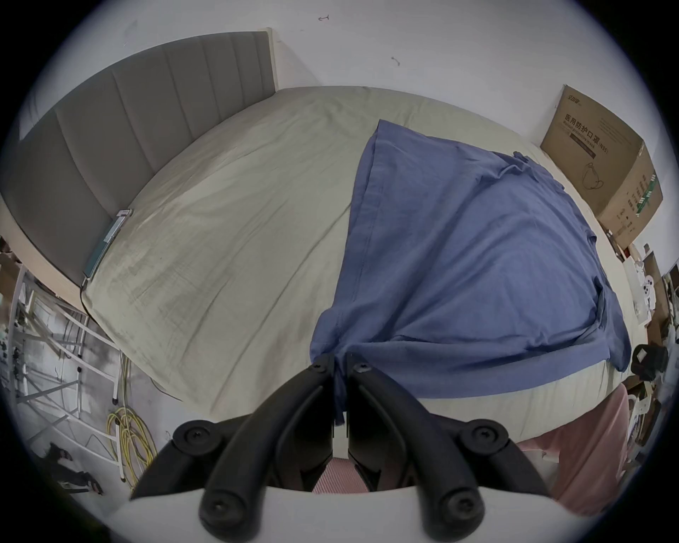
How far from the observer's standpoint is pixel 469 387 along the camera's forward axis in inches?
4.79

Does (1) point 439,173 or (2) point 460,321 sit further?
(1) point 439,173

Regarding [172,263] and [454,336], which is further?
[172,263]

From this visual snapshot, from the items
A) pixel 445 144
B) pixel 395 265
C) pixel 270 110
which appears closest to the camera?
pixel 395 265

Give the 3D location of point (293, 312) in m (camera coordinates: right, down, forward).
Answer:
(-0.038, 0.033, 0.159)

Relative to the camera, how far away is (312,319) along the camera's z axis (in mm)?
157

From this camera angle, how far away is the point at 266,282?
17.3cm

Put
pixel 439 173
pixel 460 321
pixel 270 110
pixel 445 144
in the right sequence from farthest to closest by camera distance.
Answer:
pixel 270 110 > pixel 445 144 > pixel 439 173 > pixel 460 321

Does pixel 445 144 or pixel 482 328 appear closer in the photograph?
pixel 482 328

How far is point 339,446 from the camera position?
111 mm

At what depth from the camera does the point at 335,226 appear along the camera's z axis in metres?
0.20

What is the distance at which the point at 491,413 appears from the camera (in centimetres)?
11.0

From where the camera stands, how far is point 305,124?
365 mm

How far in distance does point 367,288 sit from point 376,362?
0.203 feet

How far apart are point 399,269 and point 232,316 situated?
152 millimetres

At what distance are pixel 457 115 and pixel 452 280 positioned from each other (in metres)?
0.77

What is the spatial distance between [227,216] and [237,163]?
0.14 m

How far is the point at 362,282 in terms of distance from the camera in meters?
0.17

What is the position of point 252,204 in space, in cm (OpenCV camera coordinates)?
(-10.9, -8.5, 22.7)

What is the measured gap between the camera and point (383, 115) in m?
0.41

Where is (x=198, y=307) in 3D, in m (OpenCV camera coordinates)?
(-0.133, 0.033, 0.158)

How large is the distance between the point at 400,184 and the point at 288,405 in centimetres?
26.1

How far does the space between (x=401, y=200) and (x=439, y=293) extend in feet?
0.39
